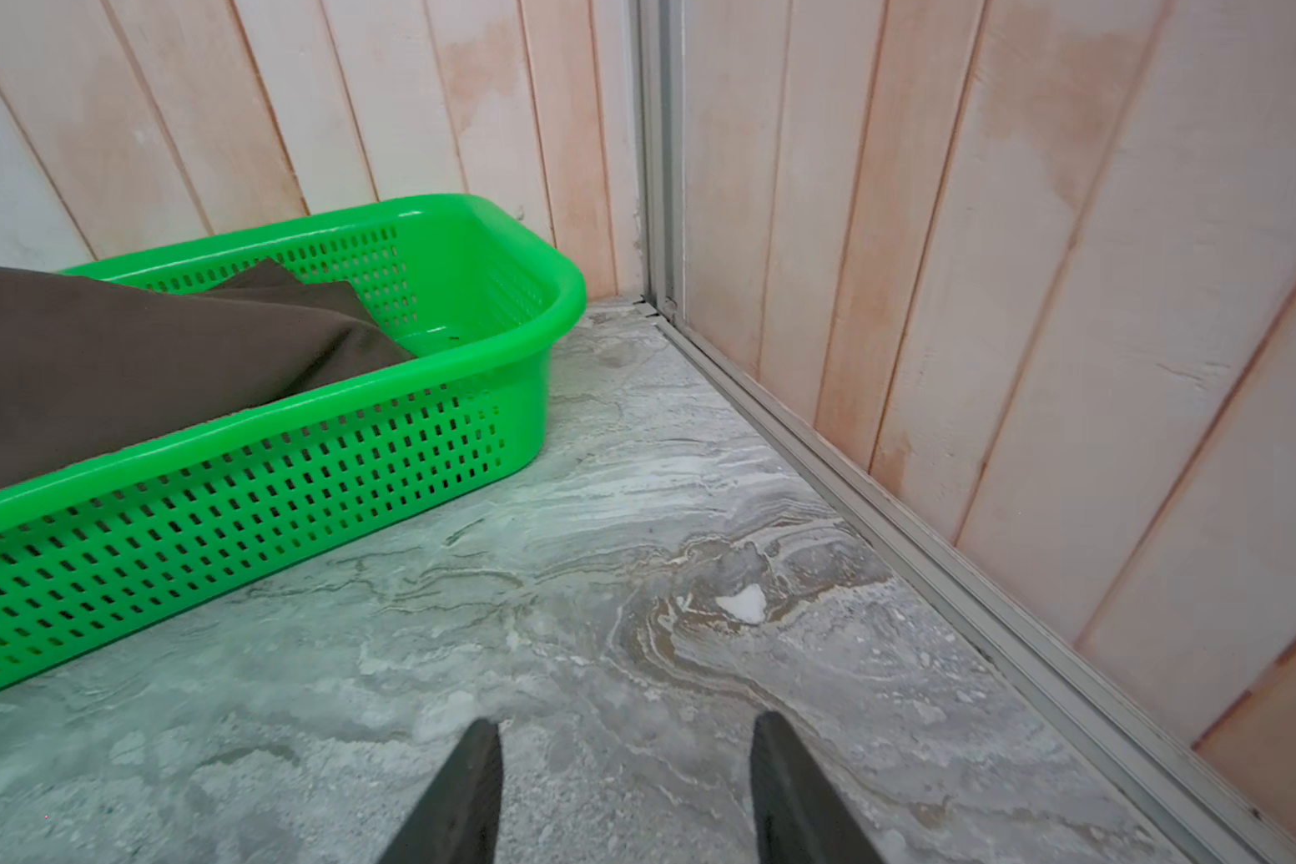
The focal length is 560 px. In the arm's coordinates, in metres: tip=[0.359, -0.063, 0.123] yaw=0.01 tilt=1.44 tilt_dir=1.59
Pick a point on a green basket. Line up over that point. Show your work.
Green basket: pixel (205, 499)
Spot straight below the gripper: below the picture
Error right in the picture ≈ -0.170 m
Error up in the picture ≈ 0.124 m
Picture right, in the arm's axes = (cos(yaw), sin(yaw)) = (cos(0.01), sin(0.01)) = (1.000, 0.010)
Picture up, in the arm's axes = (-sin(yaw), cos(yaw)) = (-0.010, 1.000)
Move = error right × picture right + error up × picture up = -0.170 × (1.000, 0.010) + 0.124 × (-0.010, 1.000) = (-0.171, 0.122) m
Goal = tip + move = (0.359, -0.063) + (-0.171, 0.122) = (0.188, 0.059) m
Distance to move = √((-0.171)² + 0.122²) = 0.210 m
Lined up before moving (within 0.02 m)? 0.210 ≥ 0.02, so no
